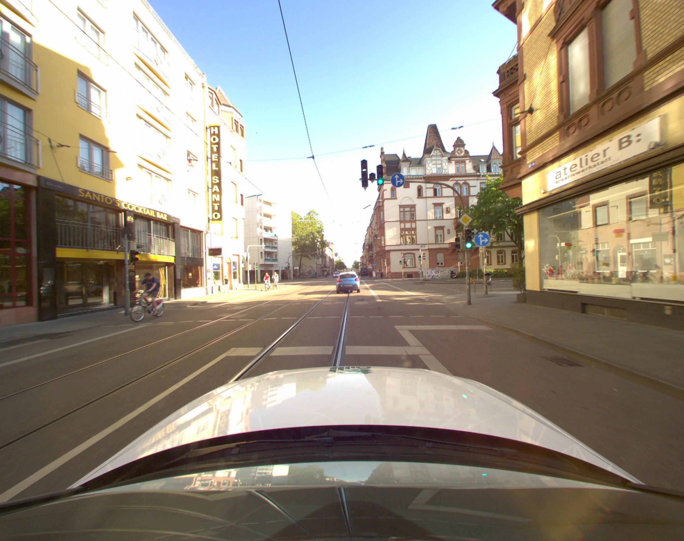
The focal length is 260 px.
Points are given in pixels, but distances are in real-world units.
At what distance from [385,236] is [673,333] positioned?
40.9 m

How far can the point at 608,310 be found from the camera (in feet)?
21.2

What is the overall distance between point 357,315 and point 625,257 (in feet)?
24.2

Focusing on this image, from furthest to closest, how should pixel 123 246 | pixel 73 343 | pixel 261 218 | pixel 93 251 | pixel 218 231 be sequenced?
pixel 261 218 → pixel 218 231 → pixel 123 246 → pixel 93 251 → pixel 73 343

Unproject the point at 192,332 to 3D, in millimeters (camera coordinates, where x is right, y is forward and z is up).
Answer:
(-4361, 7216, -1756)

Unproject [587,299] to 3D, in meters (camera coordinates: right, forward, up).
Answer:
(6.44, 6.86, -0.81)

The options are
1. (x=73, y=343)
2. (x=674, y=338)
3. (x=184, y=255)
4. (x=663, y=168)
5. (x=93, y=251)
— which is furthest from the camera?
(x=184, y=255)

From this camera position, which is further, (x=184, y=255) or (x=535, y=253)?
(x=184, y=255)

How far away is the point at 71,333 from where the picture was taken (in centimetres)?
796

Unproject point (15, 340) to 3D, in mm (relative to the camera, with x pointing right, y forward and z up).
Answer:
(-8863, 6852, -1876)

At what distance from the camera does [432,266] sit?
142 ft

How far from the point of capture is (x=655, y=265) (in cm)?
584

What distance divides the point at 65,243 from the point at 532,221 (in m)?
17.8

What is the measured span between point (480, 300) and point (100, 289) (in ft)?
73.6

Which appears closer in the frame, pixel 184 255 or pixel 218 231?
pixel 184 255

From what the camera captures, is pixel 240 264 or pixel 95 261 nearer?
pixel 95 261

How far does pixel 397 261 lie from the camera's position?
43432mm

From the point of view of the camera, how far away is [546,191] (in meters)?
8.08

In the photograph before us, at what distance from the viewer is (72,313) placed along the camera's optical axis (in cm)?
1050

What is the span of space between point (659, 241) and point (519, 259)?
13.5 feet

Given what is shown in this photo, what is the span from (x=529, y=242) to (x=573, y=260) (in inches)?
57.3

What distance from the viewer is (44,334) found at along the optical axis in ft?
24.4

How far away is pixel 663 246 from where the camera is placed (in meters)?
5.72
